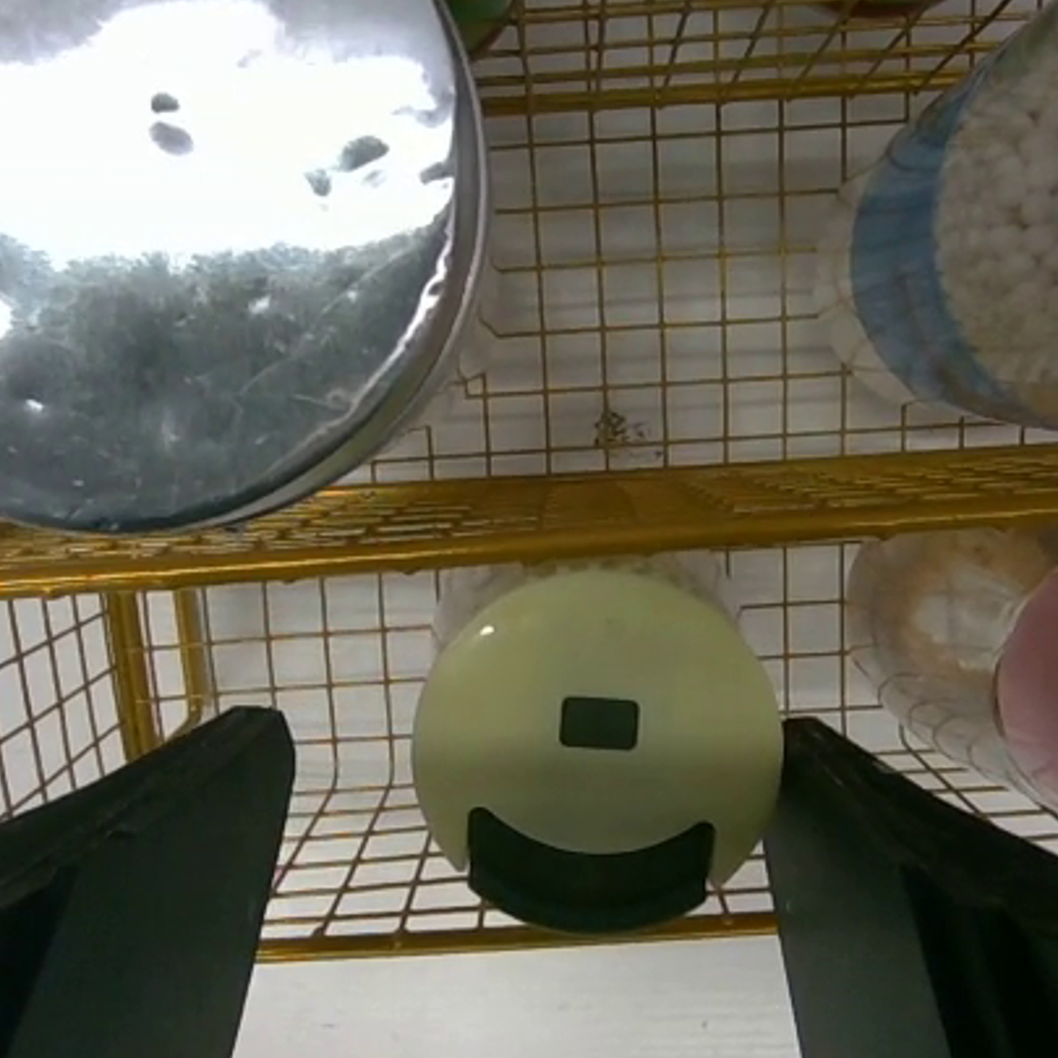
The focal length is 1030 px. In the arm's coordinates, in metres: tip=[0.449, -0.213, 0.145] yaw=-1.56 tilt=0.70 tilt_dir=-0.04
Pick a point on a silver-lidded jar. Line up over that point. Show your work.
Silver-lidded jar: at (116, 246)
Where the gripper would land: (519, 732)
Gap right in the picture: about -0.029 m
Gap up in the picture: about 0.056 m
Picture right, in the arm's axes = (cos(yaw), sin(yaw)) = (cos(-1.56), sin(-1.56)) = (0.011, -1.000)
Picture up, in the arm's axes = (-sin(yaw), cos(yaw)) = (1.000, 0.011)
Move = gap right * picture right + gap up * picture up = -0.029 * (0.011, -1.000) + 0.056 * (1.000, 0.011) = (0.056, 0.030) m
Target = tip + move = (0.449, -0.213) + (0.056, 0.030) = (0.505, -0.183) m
Distance to move = sqrt(0.056^2 + 0.030^2) = 0.064 m
Lined up already (within 0.02 m)? 0.064 >= 0.02, so no
